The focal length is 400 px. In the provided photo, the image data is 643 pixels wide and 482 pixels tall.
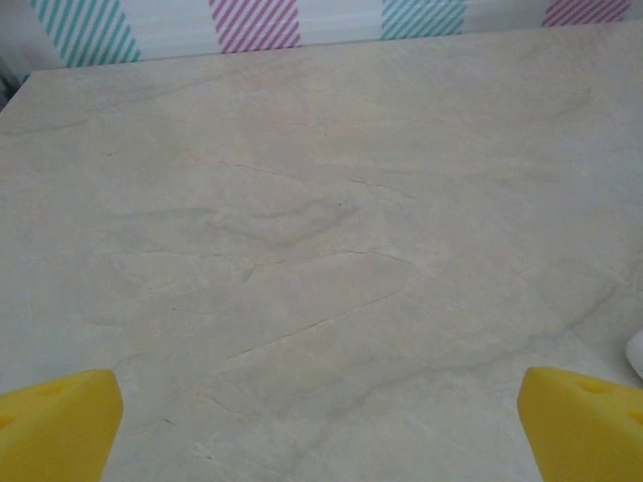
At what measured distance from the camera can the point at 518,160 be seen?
0.939 ft

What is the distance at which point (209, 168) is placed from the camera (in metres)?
0.303

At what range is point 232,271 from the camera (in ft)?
0.792

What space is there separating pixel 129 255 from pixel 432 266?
191 mm

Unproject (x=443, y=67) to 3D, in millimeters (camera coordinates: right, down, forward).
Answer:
(121, -166, 373)

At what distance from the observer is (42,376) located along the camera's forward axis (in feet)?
0.679

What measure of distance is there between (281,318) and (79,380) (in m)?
0.136

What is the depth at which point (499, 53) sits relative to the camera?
38.2cm

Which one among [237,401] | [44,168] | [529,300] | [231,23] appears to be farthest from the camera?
[231,23]

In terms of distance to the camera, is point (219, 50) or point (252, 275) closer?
point (252, 275)

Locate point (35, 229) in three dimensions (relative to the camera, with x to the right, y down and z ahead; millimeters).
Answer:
(-198, -9, 275)

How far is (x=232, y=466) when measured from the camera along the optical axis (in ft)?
0.574

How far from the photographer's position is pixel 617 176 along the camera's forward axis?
0.270m

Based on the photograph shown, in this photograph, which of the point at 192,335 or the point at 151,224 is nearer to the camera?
the point at 192,335

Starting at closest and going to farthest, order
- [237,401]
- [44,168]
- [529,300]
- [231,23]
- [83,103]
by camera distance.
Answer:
[237,401] → [529,300] → [44,168] → [83,103] → [231,23]

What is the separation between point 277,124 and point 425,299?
0.197 m

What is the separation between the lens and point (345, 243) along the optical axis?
249 mm

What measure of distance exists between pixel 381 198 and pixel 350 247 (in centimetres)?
4.8

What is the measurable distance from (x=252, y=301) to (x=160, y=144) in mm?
179

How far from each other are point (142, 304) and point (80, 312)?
0.036 meters

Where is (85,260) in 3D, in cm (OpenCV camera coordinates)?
(-14.9, 1.2, 25.4)

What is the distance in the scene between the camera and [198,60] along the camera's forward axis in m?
0.413

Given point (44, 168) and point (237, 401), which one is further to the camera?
point (44, 168)
